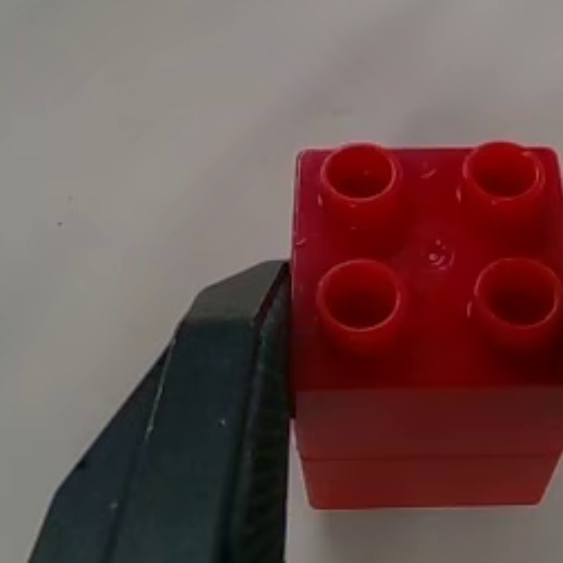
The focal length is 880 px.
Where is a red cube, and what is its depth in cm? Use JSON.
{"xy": [430, 317], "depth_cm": 8.7}
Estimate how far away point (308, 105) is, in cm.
16.4
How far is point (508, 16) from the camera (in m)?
0.178
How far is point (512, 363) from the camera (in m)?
0.085
